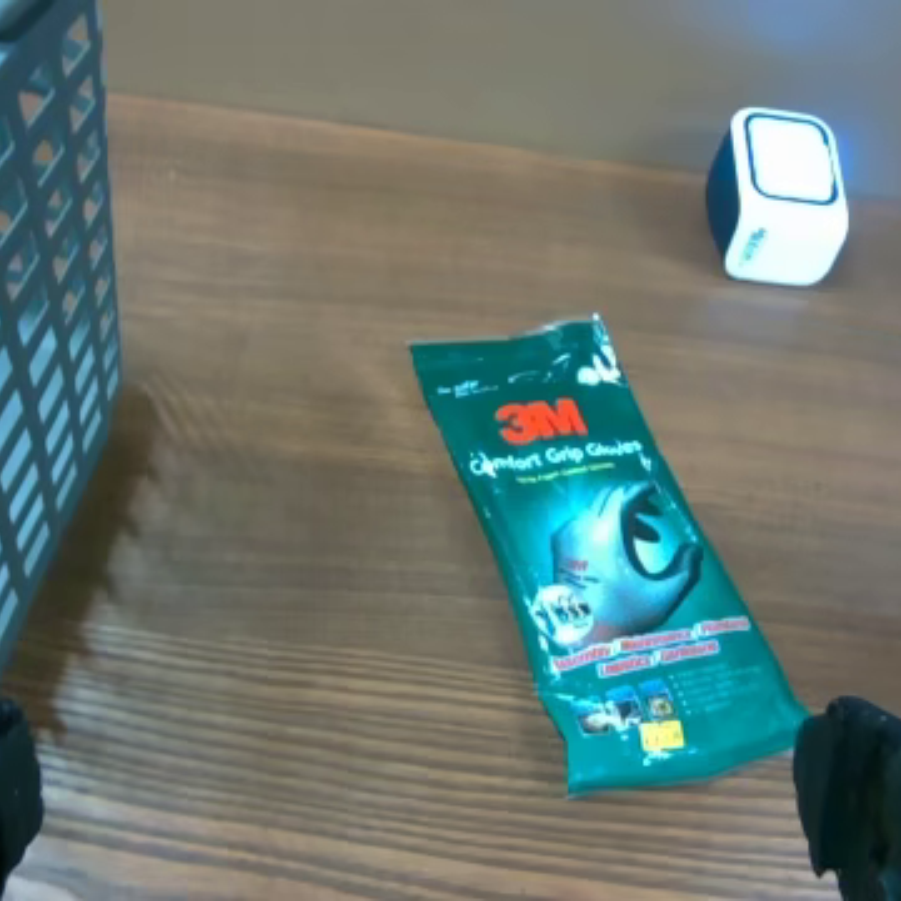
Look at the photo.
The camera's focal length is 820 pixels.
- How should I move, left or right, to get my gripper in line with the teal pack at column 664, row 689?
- Right.
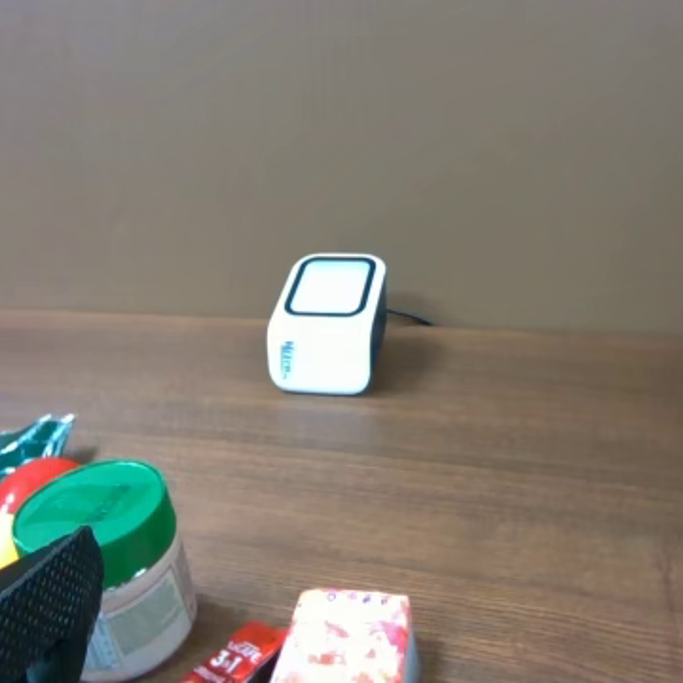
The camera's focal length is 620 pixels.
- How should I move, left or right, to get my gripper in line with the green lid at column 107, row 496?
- Left.
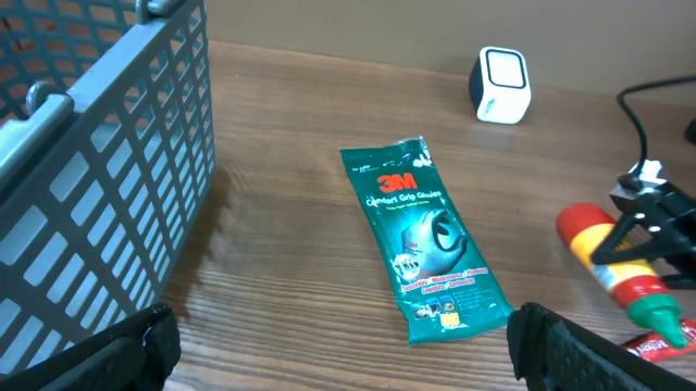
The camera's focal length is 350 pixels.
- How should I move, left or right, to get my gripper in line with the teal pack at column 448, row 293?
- Right.
